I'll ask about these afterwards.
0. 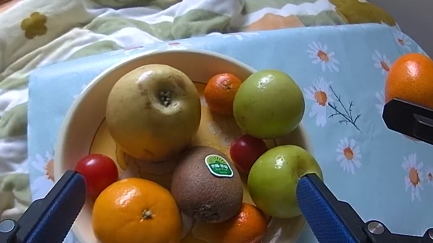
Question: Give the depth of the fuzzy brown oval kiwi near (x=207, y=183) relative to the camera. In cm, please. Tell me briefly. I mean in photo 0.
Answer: The camera sees the fuzzy brown oval kiwi near (x=207, y=183) at a depth of 14.6 cm.

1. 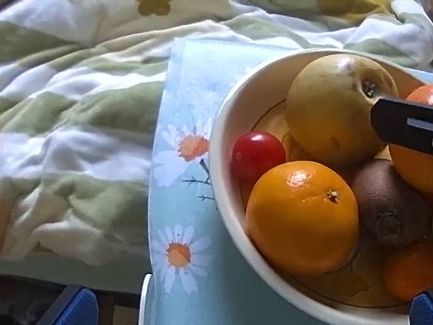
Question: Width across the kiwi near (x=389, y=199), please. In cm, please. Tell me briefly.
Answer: The true width of the kiwi near (x=389, y=199) is 3.5 cm.

